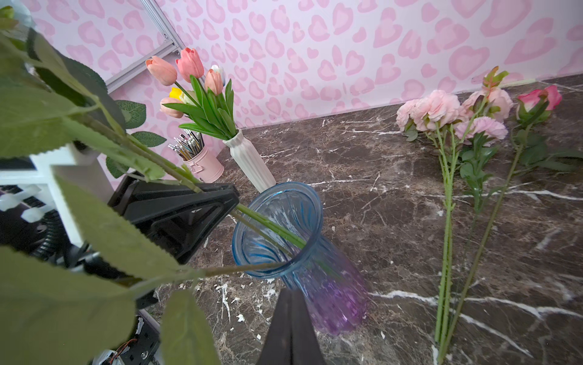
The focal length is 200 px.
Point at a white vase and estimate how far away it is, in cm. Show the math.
Location: (246, 155)
Edges: (241, 168), (260, 155)
Size in pixels = √((260 - 241)² + (168 - 155)²) = 23 px
Physical size ≈ 5.9 cm
Depth = focal length · physical size / size in pixels = 200 · 5.9 / 23 = 51.3 cm
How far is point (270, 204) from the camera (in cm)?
23.7
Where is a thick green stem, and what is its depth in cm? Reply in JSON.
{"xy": [444, 346], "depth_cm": 25.4}
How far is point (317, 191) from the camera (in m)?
0.512
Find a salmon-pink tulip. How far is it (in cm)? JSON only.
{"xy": [161, 69], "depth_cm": 33.2}
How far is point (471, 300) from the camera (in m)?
0.271
